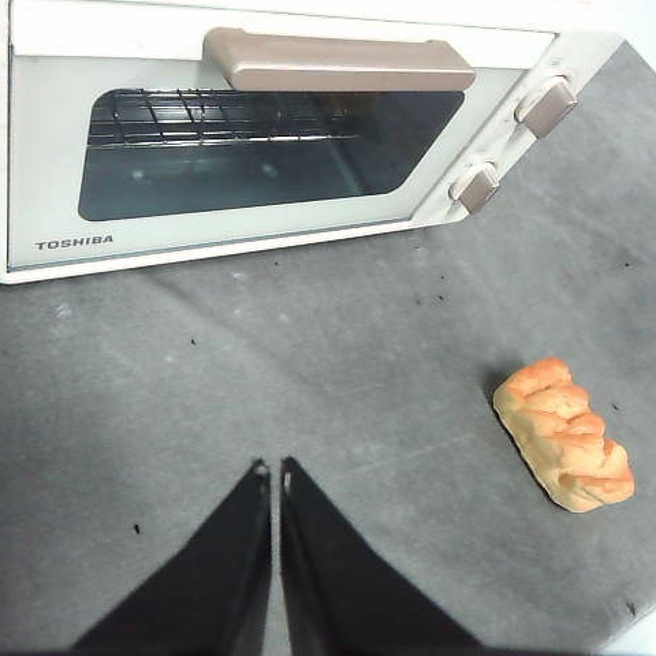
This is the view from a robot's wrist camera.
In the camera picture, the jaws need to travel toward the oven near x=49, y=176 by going up.
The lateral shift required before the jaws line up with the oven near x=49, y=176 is 10.3 centimetres left.
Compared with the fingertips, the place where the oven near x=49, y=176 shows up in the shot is higher.
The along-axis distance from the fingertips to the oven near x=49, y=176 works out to 17.5 centimetres.
